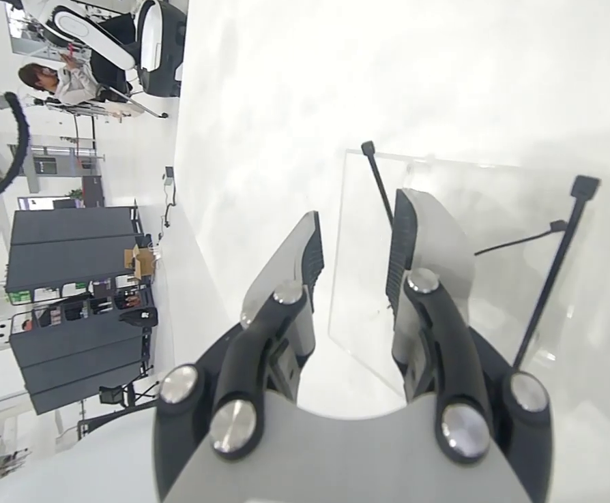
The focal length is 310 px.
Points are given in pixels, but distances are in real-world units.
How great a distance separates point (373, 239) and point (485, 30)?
0.387 ft

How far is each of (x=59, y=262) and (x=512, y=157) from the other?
5778mm

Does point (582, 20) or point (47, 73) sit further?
point (47, 73)

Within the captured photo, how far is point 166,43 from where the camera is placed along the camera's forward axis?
2.292m

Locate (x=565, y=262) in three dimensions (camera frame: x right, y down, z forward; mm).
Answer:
(96, 4, 99)

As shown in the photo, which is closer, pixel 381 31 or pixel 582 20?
pixel 582 20

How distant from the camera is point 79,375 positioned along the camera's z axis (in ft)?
17.721

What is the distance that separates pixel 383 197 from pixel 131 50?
10.319ft

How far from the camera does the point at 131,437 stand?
1.283ft

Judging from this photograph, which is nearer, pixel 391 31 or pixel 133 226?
pixel 391 31

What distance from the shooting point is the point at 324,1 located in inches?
7.39

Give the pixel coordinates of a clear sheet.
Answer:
[501, 298]

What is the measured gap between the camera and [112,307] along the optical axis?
5.106 m

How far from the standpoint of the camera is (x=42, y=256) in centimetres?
477.1

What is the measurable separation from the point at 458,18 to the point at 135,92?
3.688 meters

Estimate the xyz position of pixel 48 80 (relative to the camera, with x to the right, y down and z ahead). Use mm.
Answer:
(-2251, -1556, 2925)

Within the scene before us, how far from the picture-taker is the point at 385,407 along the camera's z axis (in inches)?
7.57

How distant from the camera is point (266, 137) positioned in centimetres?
27.5
